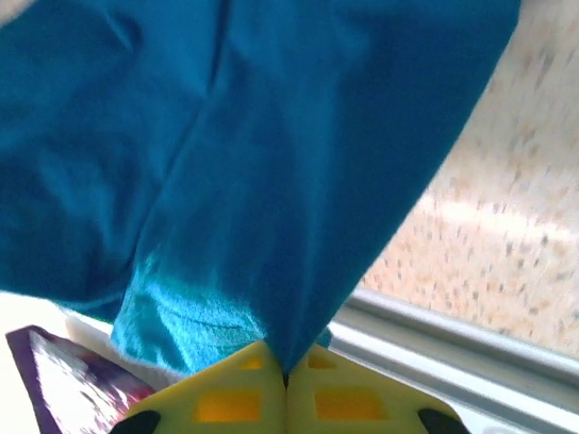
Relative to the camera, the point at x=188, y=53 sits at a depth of 17.2 centimeters.
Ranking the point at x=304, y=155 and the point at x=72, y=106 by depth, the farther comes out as the point at x=72, y=106.
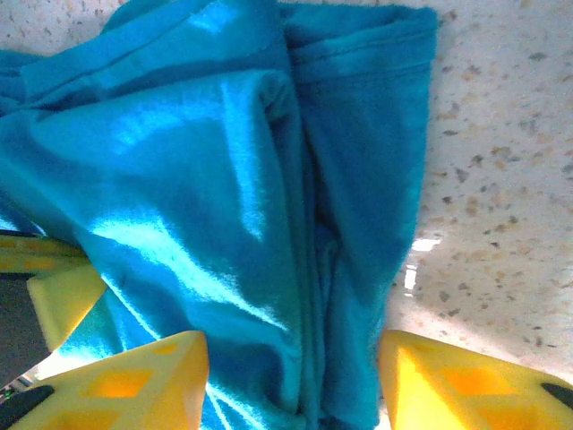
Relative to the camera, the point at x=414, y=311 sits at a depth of 10.3 centimeters.
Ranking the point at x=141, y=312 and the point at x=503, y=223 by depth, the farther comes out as the point at x=141, y=312.
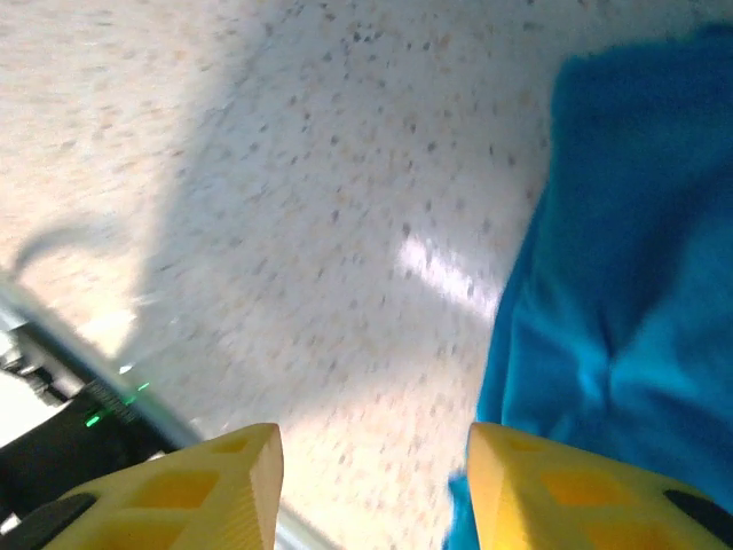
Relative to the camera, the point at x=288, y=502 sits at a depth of 25.6 centimeters.
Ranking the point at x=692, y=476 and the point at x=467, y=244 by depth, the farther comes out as the point at x=467, y=244.
